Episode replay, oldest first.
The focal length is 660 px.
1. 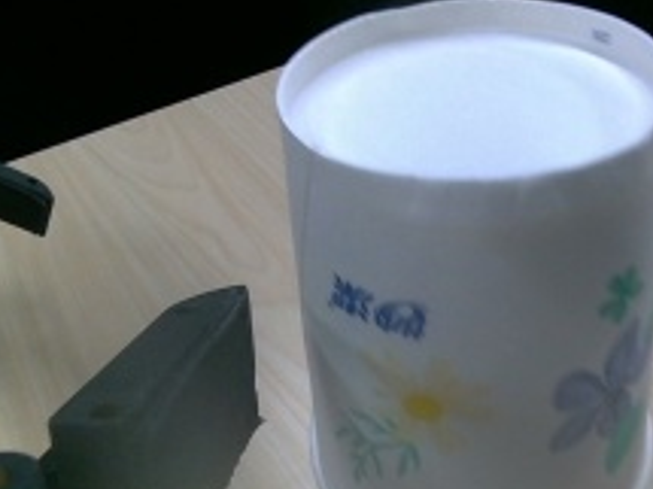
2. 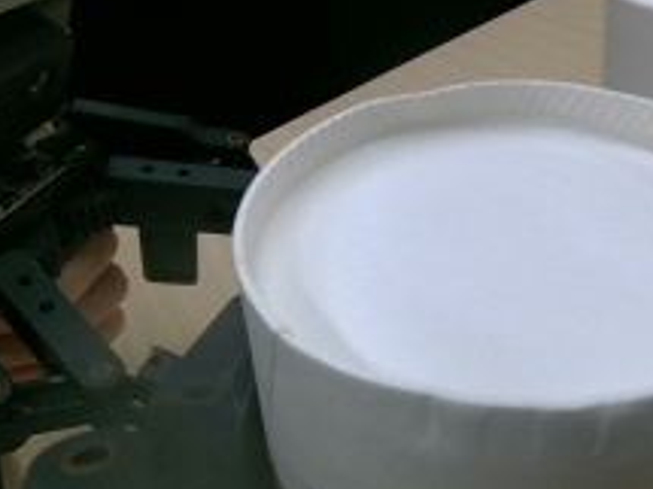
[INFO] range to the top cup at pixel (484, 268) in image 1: 8.1 centimeters
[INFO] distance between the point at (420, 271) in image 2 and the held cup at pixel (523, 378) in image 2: 1.7 centimeters
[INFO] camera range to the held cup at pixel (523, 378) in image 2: 5.8 centimeters
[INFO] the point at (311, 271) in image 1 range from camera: 10.1 centimeters
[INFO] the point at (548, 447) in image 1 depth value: 9.6 centimeters
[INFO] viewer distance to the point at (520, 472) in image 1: 9.9 centimeters
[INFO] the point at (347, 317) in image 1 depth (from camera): 9.6 centimeters
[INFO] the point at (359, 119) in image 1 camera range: 9.6 centimeters
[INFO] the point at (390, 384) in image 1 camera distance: 9.6 centimeters
